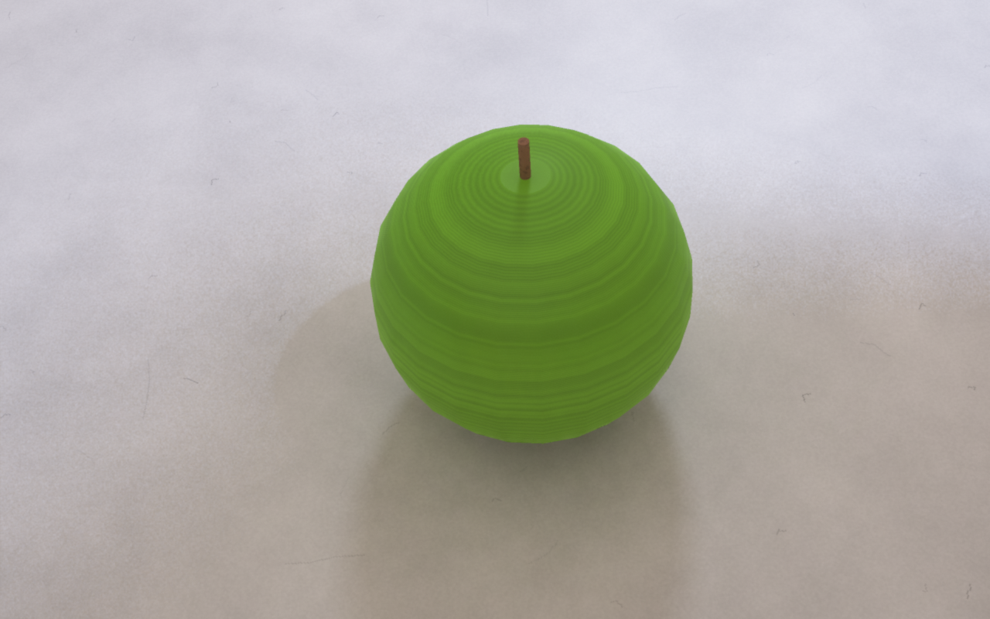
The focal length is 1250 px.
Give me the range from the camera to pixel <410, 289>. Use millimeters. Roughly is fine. 276
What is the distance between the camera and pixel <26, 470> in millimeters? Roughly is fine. 319
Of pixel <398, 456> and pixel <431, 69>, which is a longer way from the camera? pixel <431, 69>
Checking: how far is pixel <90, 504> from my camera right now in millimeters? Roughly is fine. 311
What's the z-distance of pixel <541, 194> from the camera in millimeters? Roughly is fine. 272
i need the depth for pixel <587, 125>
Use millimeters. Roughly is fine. 391
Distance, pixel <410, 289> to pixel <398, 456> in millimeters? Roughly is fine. 57
